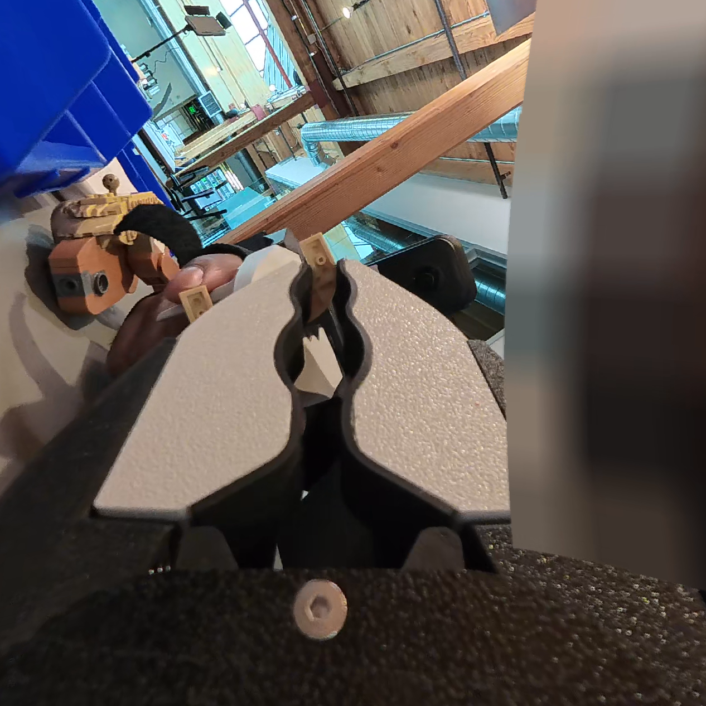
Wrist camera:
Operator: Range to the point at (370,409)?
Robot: about 80 mm
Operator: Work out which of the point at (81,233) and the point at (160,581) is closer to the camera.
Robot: the point at (160,581)
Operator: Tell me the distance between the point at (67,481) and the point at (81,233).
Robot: about 216 mm
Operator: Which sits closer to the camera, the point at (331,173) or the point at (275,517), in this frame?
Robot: the point at (275,517)
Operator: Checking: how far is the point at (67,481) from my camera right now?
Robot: about 66 mm
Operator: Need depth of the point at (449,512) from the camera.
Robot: about 67 mm
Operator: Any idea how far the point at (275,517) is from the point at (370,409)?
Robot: about 24 mm
